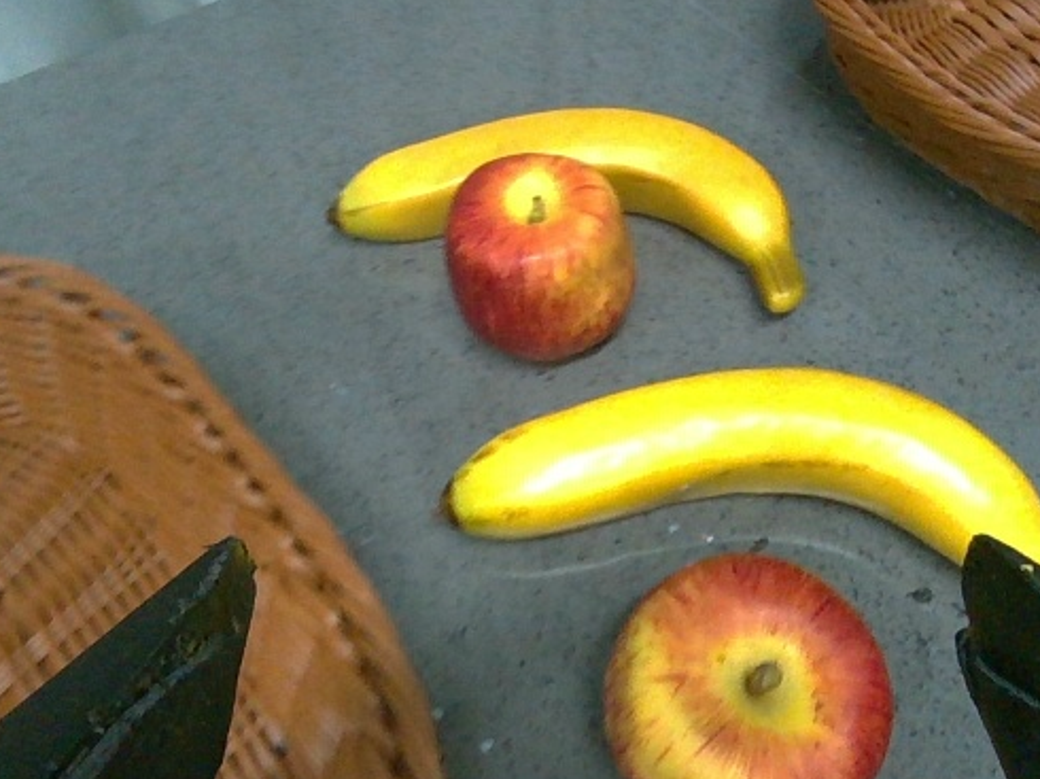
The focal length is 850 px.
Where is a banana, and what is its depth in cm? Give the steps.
Pixel: (858, 440)
Opposite edges: (490, 443), (1024, 474)
Apparent span = sqrt((1024 - 490)^2 + (474 - 443)^2) = 535 px
Real span ≈ 16.2 cm
Distance from the camera = focal length * real span / apparent span = 850 * 16.2 / 535 = 25.7 cm
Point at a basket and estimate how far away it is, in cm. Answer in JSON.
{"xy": [41, 461], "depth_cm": 29.6}
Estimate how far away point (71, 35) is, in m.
0.473
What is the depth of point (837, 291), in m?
0.335
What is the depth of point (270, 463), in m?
0.232
